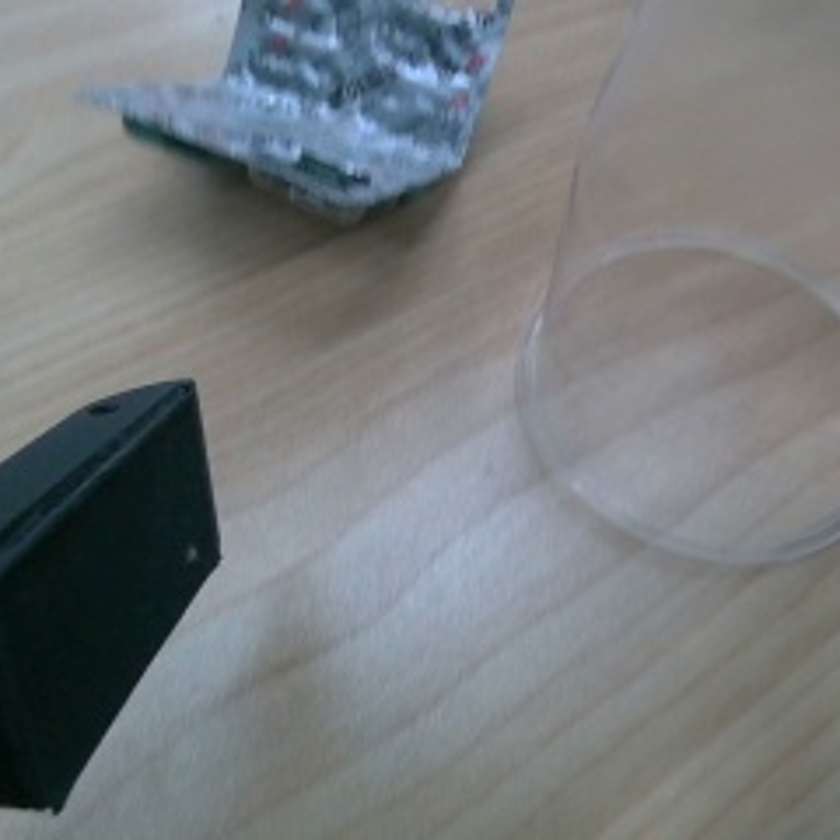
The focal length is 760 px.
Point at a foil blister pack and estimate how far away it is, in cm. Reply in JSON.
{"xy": [341, 106], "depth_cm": 16.0}
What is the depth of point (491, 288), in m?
0.150
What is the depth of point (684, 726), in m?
0.116
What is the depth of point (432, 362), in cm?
14.1
